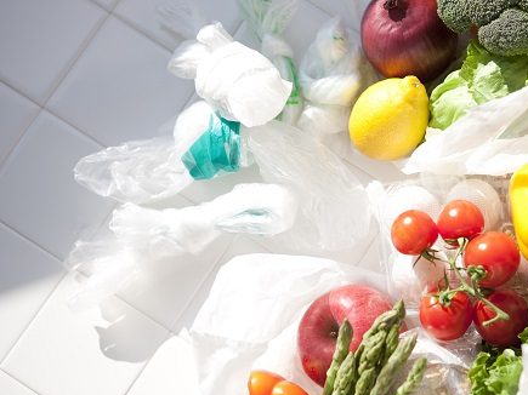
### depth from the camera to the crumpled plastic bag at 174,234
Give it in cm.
100.1

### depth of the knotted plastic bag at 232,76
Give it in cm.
96.3

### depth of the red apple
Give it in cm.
96.1

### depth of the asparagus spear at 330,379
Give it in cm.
90.9

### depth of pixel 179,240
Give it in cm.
100.3

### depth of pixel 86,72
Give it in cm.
105.6

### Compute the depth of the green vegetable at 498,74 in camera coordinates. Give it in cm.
96.5

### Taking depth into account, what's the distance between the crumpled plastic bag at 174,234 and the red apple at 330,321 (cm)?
15.3

